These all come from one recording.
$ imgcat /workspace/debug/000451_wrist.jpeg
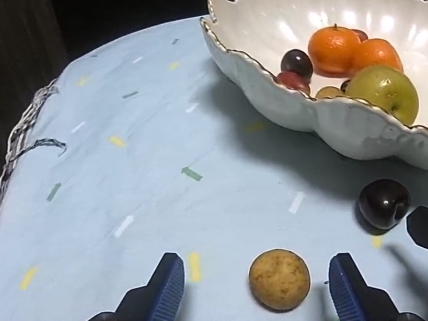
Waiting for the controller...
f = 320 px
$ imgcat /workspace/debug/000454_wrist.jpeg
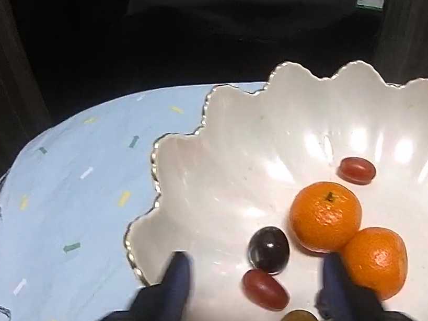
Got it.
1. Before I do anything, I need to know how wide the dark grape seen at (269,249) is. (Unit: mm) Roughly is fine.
Best guess: 25 mm.
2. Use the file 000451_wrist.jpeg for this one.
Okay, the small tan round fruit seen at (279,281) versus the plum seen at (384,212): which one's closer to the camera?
The small tan round fruit, it seems.
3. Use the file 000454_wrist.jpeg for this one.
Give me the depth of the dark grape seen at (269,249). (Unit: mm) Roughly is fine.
It's roughly 183 mm from the lens.
